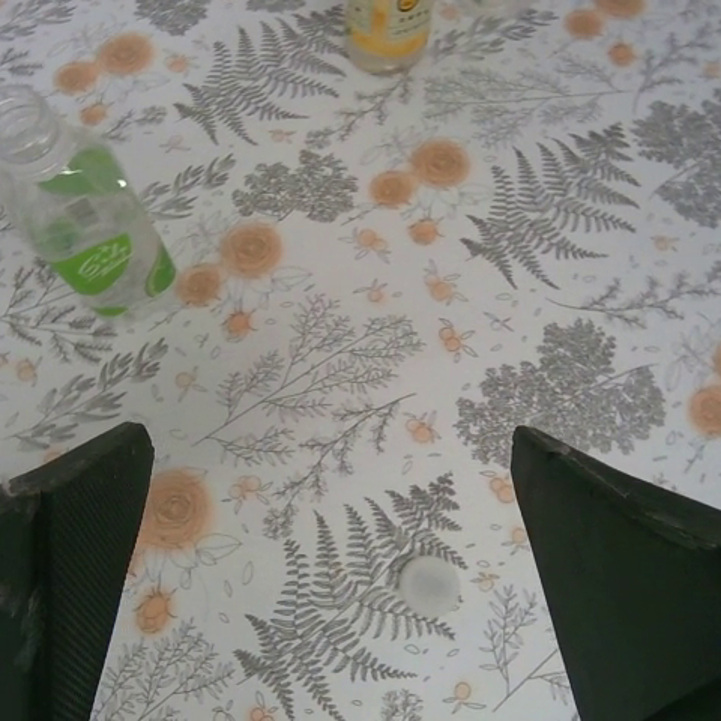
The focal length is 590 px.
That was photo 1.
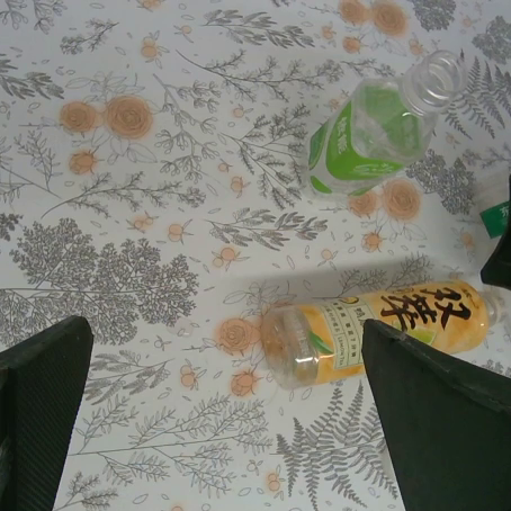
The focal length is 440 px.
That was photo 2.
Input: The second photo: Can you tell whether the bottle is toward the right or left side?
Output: Right
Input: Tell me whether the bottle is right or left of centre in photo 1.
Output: Left
